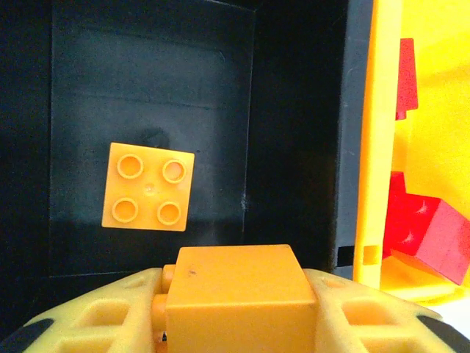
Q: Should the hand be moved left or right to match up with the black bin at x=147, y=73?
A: Aligning the TCP with the black bin at x=147, y=73 requires a shift to the left.
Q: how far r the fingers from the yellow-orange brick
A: The distance separating the yellow-orange brick from the fingertips is 2.4 cm.
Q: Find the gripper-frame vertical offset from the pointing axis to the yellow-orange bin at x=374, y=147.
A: Relative to where the jaws point in the wrist view, the yellow-orange bin at x=374, y=147 is 4.0 cm up.
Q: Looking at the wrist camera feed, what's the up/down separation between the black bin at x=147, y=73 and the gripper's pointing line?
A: Seen from the wrist camera, the black bin at x=147, y=73 sits off the gripper axis vertically, at 5.6 cm up.
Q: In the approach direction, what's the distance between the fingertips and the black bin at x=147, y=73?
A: The forward offset of the black bin at x=147, y=73 from the gripper's fingertips along the tool axis is 8.3 cm.
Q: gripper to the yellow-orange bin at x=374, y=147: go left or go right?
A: In the photo, the yellow-orange bin at x=374, y=147 is found to the right of the gripper.
